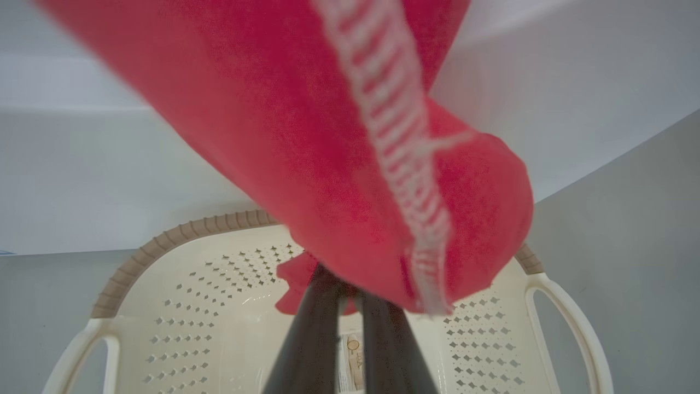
point 502,373 distance from viewpoint (inches): 7.1
depth at point 579,366 (inches): 12.5
point 536,335 distance from viewpoint (inches): 6.4
point 627,380 distance from lens (inches): 12.7
